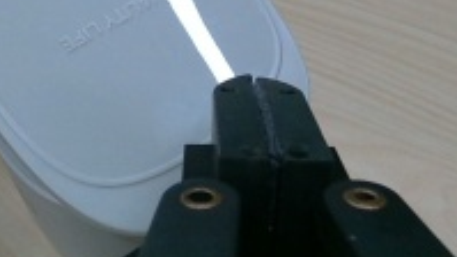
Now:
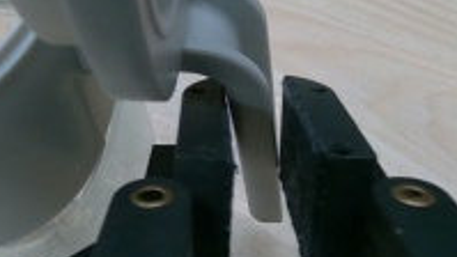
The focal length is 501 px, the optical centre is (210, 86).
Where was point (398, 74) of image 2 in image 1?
[419, 169]
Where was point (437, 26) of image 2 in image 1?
[450, 129]
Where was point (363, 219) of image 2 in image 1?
on the gripper
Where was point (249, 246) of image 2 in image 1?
out of view
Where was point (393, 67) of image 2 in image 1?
[415, 163]
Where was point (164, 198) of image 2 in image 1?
on the gripper
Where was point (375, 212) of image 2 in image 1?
on the gripper
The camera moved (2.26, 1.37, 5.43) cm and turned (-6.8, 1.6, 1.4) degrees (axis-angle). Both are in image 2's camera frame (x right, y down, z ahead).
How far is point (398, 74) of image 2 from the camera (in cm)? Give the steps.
Match in image 1: (419, 169)
Lens distortion: small
Without the rotation = (419, 169) rotated by (6.8, -1.6, -1.4) degrees = (402, 103)
Disparity in y = 103 - 74 = 29 px
Pixels from centre = 103 - 86 = 17 px
Depth = (focal length * move down - pixels from centre * move ahead) / disparity = (501 * 1.37 - 17 * 5.43) / 29 = (686.37 - 92.31) / 29 = 594.06 / 29 = 20.5 cm
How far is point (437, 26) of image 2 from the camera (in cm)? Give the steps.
Match in image 1: (450, 129)
Lens distortion: small
Without the rotation = (450, 129) rotated by (6.8, -1.6, -1.4) degrees = (433, 64)
Disparity in y = 64 - 26 = 38 px
Pixels from centre = 64 - 86 = -22 px
Depth = (focal length * move down - pixels from centre * move ahead) / disparity = (501 * 1.37 - (-22) * 5.43) / 38 = (686.37 - (-119.46)) / 38 = 805.83 / 38 = 21.2 cm
